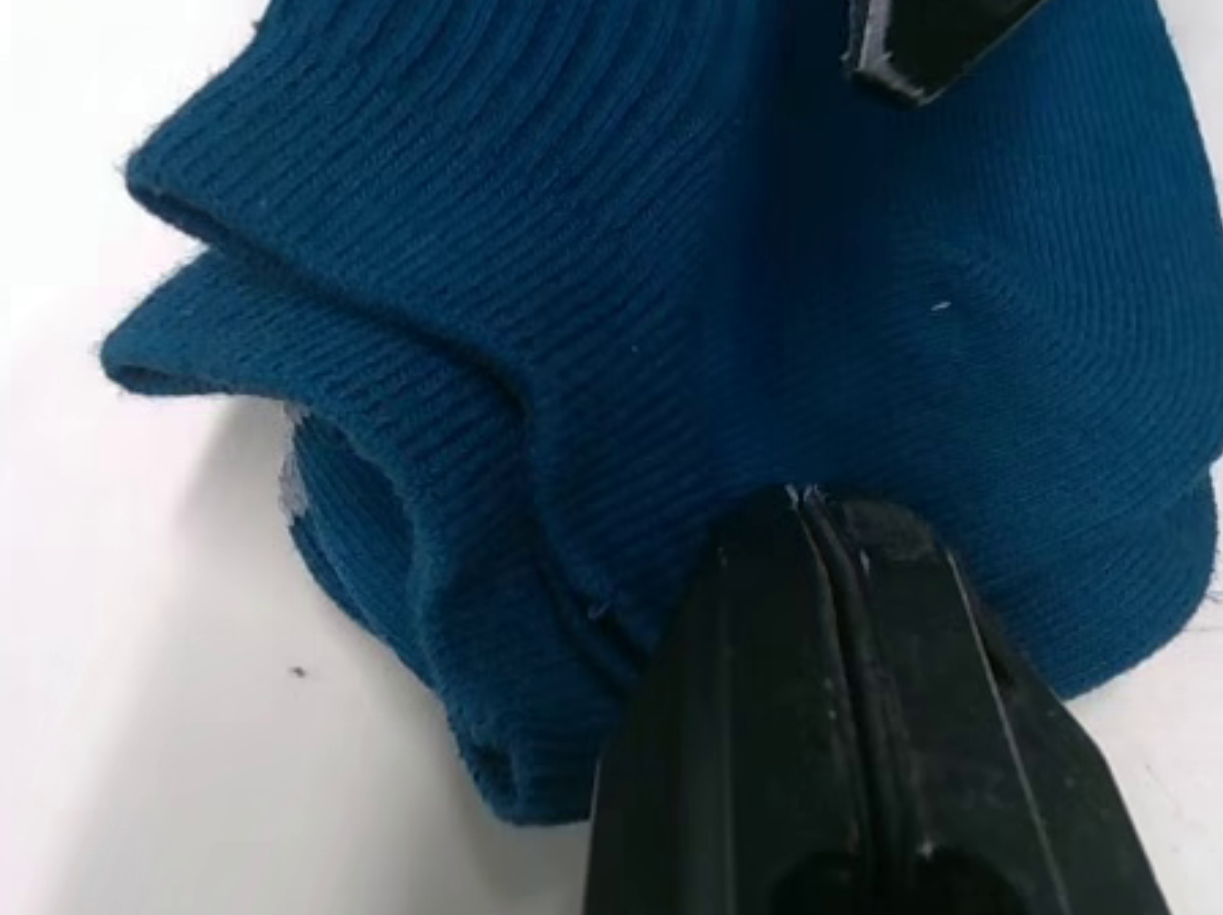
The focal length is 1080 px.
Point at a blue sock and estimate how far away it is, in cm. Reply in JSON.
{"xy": [584, 265], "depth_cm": 8.6}
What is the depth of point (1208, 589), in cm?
9.8
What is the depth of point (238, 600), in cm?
10.9
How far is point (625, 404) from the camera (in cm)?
8.4
